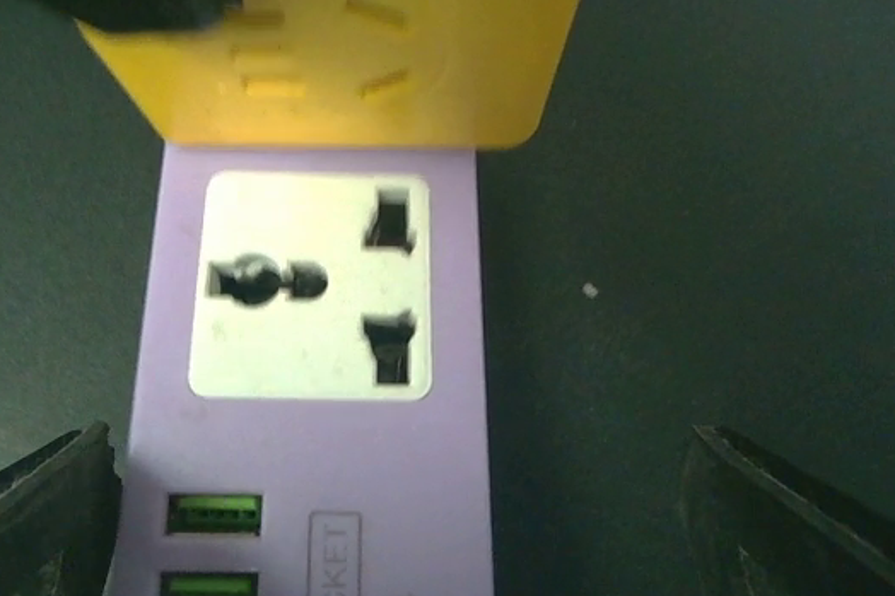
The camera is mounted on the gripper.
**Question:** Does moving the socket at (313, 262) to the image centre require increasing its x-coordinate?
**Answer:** Yes.

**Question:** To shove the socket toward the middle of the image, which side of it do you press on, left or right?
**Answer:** Left.

